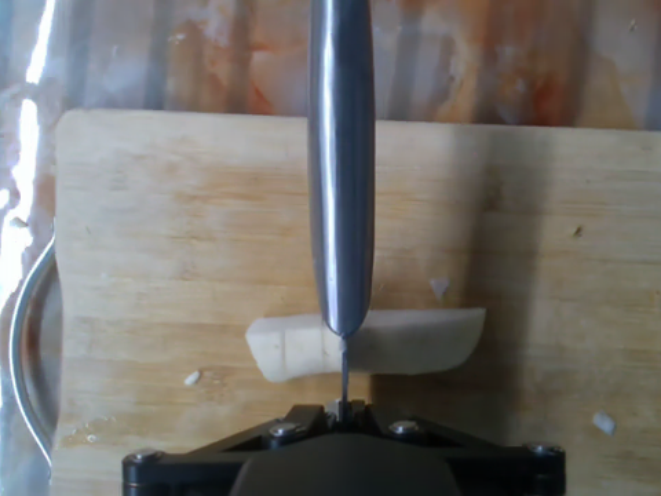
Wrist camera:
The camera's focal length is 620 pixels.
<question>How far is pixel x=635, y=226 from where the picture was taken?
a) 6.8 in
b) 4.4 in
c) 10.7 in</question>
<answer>c) 10.7 in</answer>
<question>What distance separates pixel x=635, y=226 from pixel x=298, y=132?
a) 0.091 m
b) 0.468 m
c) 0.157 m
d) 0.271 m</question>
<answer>c) 0.157 m</answer>
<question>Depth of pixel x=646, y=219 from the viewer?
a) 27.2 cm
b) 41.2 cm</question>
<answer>a) 27.2 cm</answer>
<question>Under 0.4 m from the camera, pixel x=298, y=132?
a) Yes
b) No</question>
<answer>a) Yes</answer>
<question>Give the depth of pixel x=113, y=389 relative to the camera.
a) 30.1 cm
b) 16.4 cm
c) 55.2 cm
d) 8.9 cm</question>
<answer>a) 30.1 cm</answer>
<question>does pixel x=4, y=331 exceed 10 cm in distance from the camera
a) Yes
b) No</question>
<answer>a) Yes</answer>
